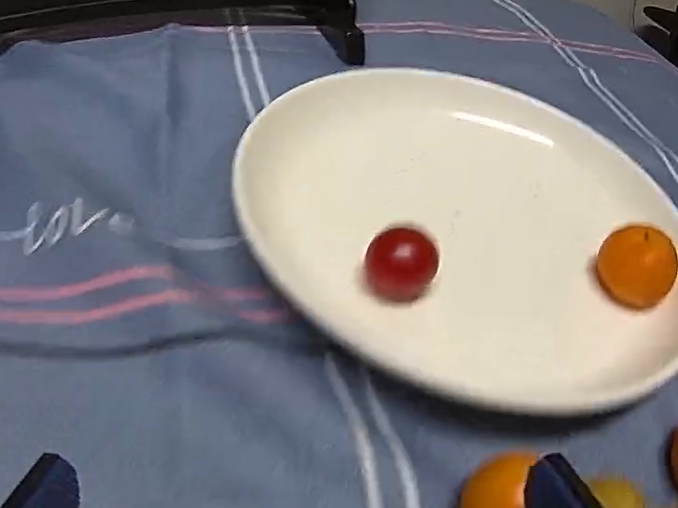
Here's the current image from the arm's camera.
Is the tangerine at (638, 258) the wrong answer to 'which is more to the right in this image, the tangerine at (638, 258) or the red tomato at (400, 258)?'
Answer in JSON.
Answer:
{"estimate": "no"}
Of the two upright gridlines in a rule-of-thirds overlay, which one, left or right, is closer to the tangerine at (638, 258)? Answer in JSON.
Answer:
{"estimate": "right"}
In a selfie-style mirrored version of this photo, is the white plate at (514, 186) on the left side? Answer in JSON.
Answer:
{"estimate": "yes"}
